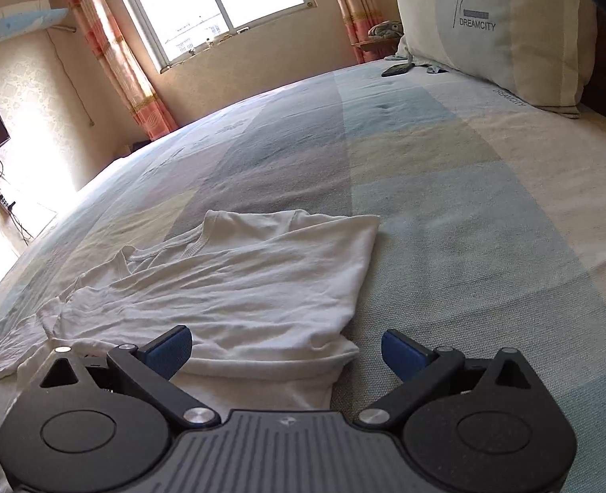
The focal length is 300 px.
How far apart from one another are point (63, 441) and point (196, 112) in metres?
2.669

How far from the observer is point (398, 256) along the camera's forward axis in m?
0.209

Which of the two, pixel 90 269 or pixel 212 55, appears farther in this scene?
pixel 212 55

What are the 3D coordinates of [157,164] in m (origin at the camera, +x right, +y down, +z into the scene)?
(-0.404, -0.235, 0.742)

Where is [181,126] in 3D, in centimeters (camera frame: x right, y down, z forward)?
(-106.4, -107.5, 233.2)

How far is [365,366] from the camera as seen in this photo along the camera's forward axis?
15.4 cm

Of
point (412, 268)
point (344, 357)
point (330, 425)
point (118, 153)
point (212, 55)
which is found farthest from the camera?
point (118, 153)

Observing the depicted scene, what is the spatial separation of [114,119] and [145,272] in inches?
108.32

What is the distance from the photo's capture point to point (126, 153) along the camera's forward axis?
2.260 m

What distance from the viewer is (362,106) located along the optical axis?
0.517 metres

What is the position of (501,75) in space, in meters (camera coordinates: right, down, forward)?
(0.357, -0.308, 0.375)

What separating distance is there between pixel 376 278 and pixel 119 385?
170 mm

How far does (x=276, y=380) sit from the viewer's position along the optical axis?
0.500 feet

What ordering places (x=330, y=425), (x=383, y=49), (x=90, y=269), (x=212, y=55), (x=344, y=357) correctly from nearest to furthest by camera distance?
1. (x=330, y=425)
2. (x=344, y=357)
3. (x=90, y=269)
4. (x=383, y=49)
5. (x=212, y=55)

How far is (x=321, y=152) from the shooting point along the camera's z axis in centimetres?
39.2

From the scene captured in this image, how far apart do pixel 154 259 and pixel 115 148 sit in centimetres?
265.4

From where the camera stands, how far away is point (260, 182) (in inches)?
14.96

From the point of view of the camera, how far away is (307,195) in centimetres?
31.8

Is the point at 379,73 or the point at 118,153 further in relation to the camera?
the point at 118,153

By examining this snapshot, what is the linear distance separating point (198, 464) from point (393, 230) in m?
0.219

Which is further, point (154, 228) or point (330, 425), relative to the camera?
point (154, 228)

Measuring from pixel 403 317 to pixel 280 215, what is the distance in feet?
0.533

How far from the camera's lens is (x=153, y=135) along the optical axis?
2182 mm
